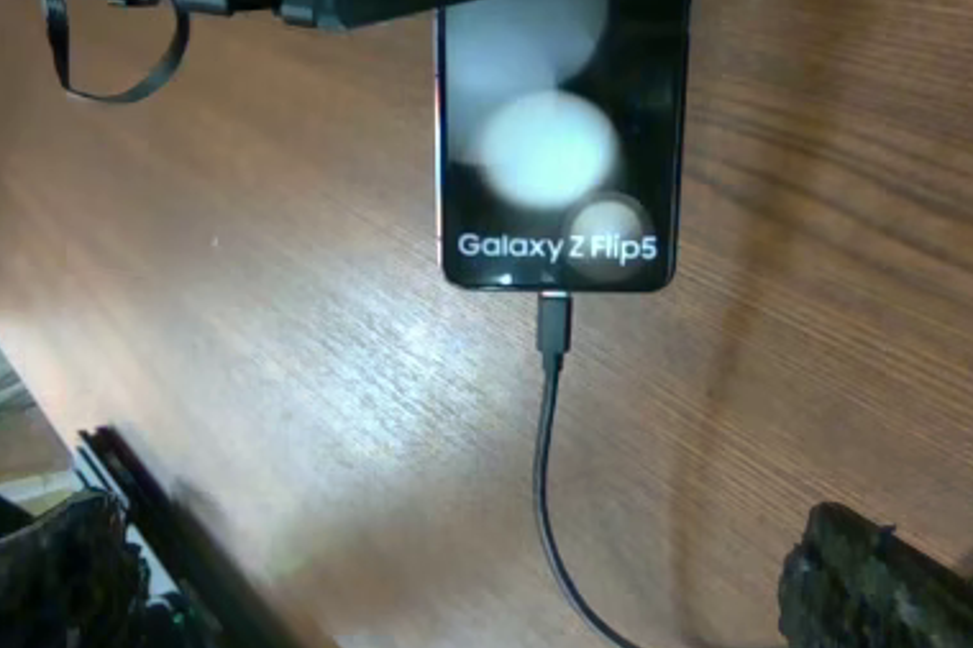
Prompt: Tell me the sideways offset of the phone relative to the end effector.
Response: Should be 0.9 inches right.

Prompt: Tell me the along-axis distance from the gripper's tips to the phone.
Response: Around 5.5 inches forward.

Prompt: From the end effector's own viewpoint, up or down to point at the phone?
Response: Go up.

